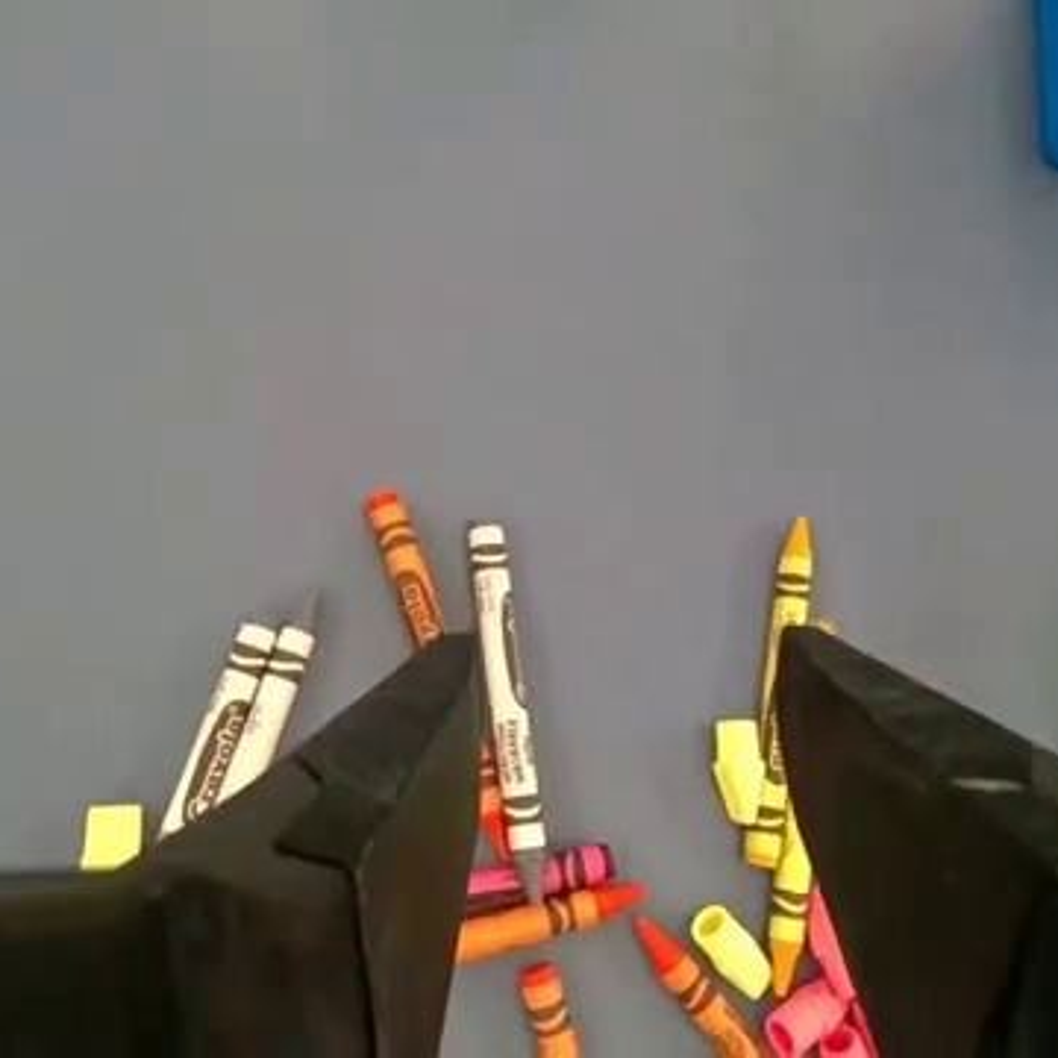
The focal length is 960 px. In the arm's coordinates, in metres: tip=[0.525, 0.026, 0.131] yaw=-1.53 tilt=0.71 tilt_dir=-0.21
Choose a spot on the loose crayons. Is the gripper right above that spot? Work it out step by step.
Loose crayons: pixel (512, 733)
Going straight down, the gripper lands at: (467, 771)
Offset right in the image ≈ 0.009 m
Offset up in the image ≈ 0.009 m
Image right, in the arm's axes = (cos(yaw), sin(yaw)) = (cos(-1.53), sin(-1.53)) = (0.041, -0.999)
Image up, in the arm's axes = (-sin(yaw), cos(yaw)) = (0.999, 0.041)
Move = offset right × image right + offset up × image up = 0.009 × (0.041, -0.999) + 0.009 × (0.999, 0.041) = (0.009, -0.009) m
New position = tip + move = (0.525, 0.026) + (0.009, -0.009) = (0.534, 0.017) m
Distance to move = √(0.009² + (-0.009)²) = 0.013 m
Lined up (within 0.02 m)? 0.013 < 0.02, so yes
